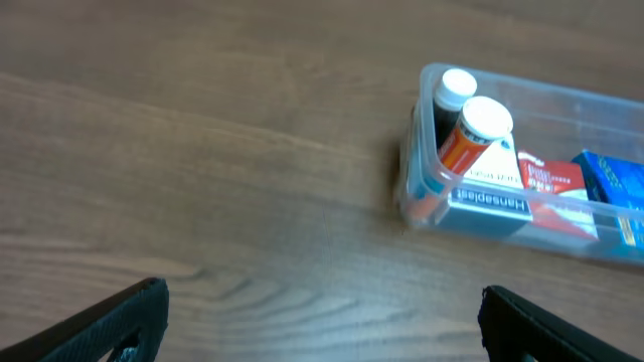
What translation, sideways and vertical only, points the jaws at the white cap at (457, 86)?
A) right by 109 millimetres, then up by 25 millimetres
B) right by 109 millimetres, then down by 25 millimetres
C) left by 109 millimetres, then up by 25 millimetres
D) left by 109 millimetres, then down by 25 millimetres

A)

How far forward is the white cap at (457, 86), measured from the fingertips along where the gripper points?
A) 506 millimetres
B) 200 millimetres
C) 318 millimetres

B)

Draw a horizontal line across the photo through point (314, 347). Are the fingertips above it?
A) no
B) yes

B)

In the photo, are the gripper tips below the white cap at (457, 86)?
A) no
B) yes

B)

